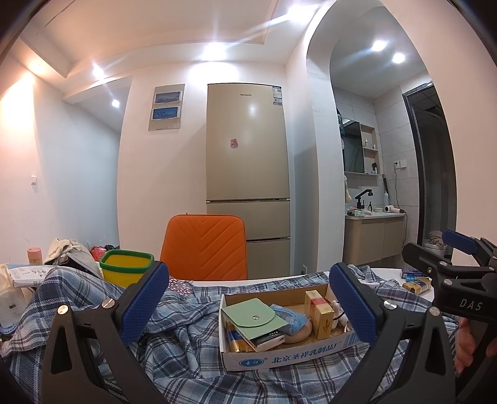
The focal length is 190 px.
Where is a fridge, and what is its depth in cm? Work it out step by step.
Location: (245, 142)
Endpoints: (206, 181), (288, 180)
Span in pixels = √((288 - 206)² + (181 - 180)²) = 82 px
Actual span ≈ 50.9 cm
Distance from the camera = focal length × actual span / span in pixels = 190 × 50.9 / 82 = 117.9 cm
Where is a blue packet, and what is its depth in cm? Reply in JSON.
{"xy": [295, 320], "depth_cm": 24.8}
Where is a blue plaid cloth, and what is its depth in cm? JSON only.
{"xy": [176, 351], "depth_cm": 21.2}
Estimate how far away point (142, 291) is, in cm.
7.9
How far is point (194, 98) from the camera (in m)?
1.568
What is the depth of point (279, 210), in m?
1.183
